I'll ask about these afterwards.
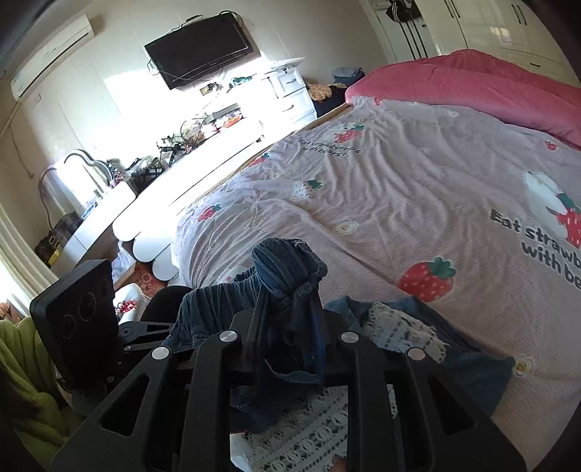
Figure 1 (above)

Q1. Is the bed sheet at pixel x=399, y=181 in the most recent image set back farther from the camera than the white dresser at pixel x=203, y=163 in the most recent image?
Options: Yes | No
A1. No

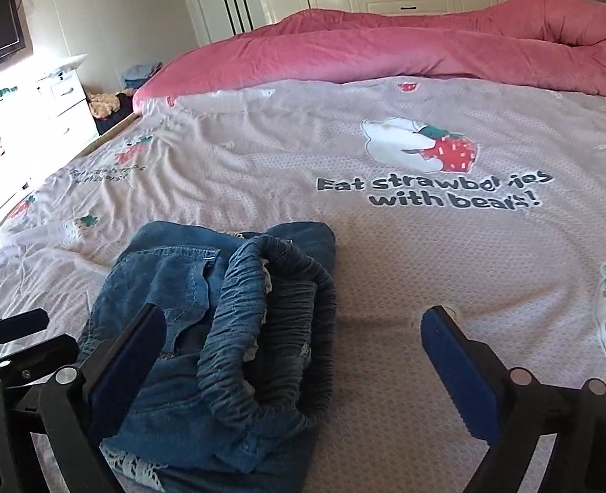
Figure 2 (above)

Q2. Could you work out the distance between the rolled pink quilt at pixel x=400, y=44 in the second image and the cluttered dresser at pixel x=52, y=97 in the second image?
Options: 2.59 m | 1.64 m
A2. 1.64 m

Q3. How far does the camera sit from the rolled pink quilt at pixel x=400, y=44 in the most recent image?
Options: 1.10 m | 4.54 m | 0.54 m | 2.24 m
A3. 0.54 m

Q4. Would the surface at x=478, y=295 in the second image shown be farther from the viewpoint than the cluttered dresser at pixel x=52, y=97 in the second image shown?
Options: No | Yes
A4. No

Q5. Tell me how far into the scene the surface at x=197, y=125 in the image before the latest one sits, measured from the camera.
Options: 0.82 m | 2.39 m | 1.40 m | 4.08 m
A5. 1.40 m

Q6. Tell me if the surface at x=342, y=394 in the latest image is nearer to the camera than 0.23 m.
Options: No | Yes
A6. Yes

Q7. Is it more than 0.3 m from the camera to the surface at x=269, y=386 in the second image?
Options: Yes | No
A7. No

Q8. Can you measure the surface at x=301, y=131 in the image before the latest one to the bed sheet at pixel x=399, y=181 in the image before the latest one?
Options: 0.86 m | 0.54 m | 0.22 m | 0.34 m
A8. 0.54 m

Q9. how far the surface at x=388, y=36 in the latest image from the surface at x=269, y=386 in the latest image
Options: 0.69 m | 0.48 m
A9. 0.69 m

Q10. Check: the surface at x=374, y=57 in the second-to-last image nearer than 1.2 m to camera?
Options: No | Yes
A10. No

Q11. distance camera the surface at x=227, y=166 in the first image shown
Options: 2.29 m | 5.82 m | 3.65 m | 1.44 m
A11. 1.44 m

